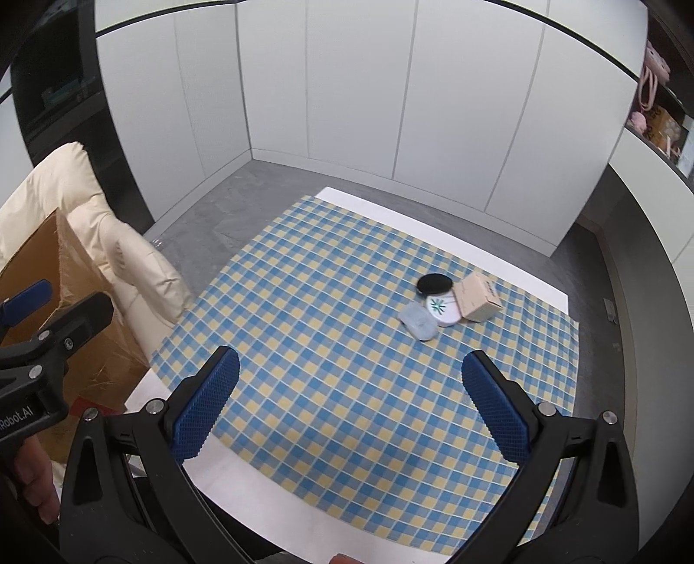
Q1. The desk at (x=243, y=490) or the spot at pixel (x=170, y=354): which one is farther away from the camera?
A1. spot at pixel (x=170, y=354)

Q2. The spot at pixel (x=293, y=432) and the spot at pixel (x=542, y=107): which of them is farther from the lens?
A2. spot at pixel (x=542, y=107)

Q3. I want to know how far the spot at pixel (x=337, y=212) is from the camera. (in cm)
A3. 49

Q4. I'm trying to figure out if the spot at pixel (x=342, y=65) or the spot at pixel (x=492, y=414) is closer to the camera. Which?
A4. spot at pixel (x=492, y=414)

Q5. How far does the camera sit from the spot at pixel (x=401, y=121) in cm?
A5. 99

